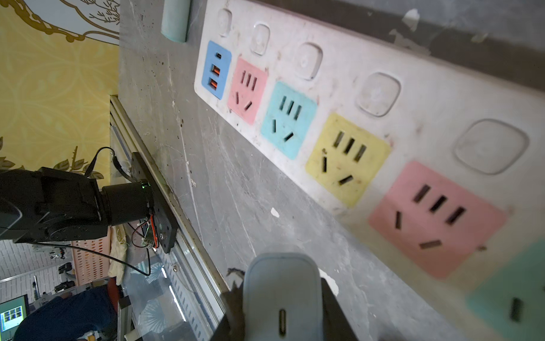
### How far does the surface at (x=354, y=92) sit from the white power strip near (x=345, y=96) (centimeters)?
Around 0.5cm, point to point.

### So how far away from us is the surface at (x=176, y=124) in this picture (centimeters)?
29.1cm from the camera.

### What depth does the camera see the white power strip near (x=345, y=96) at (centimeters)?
It's 9.5cm away.

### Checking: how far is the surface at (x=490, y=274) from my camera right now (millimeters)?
The camera is 66mm from the surface at (x=490, y=274).

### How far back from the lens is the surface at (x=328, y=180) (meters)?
About 0.105m.

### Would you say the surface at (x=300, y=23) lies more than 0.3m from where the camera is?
no

